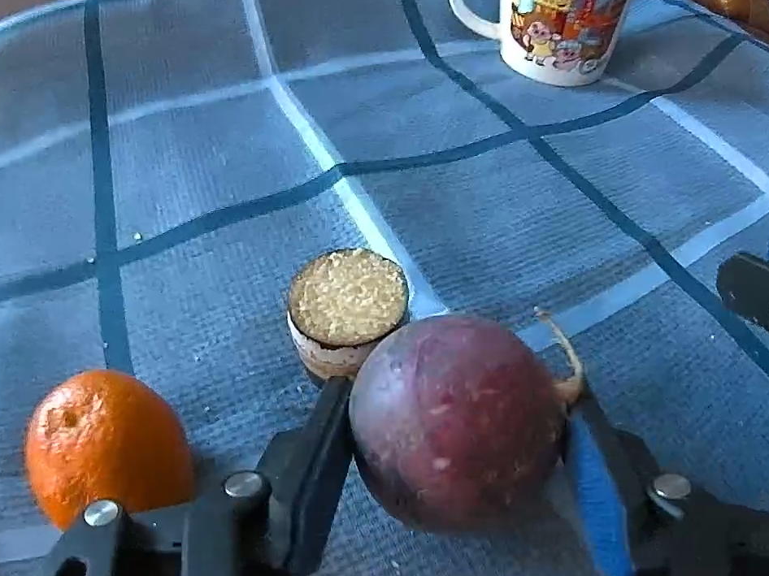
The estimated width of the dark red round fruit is four centimetres.
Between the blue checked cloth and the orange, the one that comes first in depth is the orange.
